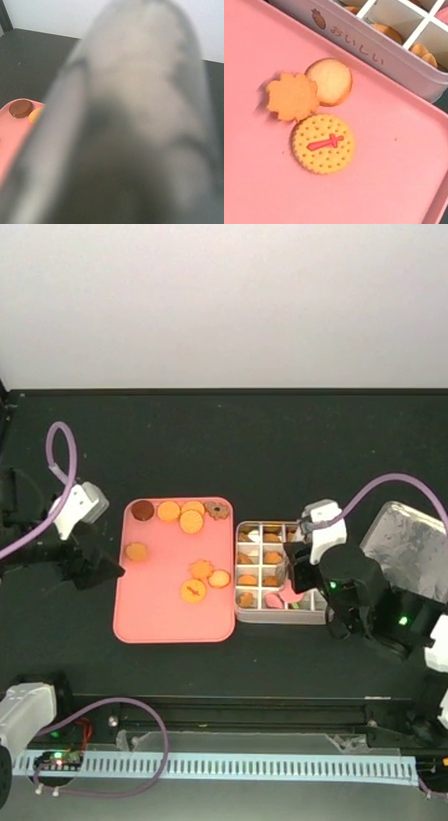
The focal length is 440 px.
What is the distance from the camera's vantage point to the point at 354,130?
35.6 cm

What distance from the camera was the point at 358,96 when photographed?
368 millimetres

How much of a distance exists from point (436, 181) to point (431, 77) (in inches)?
3.19

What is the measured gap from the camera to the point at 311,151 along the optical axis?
13.31 inches

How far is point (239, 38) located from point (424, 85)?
0.515ft

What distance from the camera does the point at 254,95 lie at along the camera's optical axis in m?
0.351

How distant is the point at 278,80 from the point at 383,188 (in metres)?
0.118

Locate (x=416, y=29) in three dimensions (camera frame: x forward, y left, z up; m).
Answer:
(0.348, -0.062, 0.065)

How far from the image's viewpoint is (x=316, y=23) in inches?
14.53

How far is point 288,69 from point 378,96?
3.11 inches

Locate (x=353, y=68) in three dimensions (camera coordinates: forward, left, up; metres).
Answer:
(0.374, -0.014, 0.038)

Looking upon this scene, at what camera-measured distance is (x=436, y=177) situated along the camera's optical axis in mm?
355

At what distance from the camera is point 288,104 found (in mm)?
341

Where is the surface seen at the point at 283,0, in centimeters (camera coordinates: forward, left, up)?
(36.9, 4.5, 9.6)

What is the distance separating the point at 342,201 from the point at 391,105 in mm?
90

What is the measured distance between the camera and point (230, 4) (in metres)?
0.376

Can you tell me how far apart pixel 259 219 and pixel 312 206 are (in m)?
0.039

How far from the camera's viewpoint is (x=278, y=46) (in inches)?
14.60
